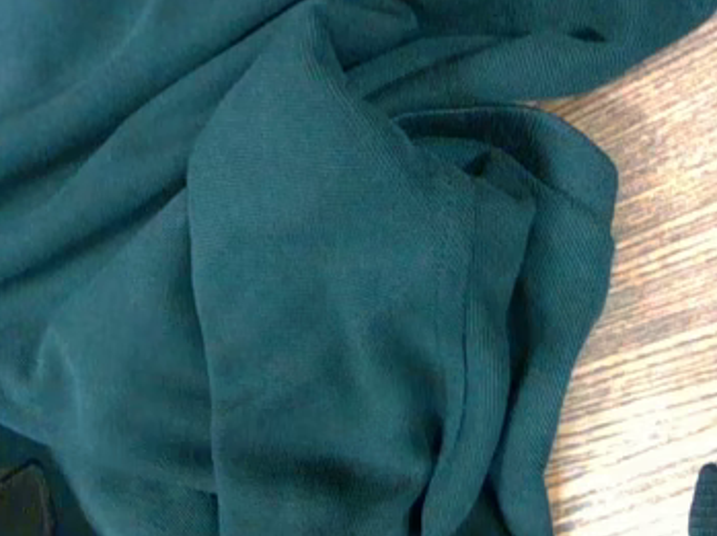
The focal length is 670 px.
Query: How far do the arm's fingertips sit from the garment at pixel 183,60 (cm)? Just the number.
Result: 15.6
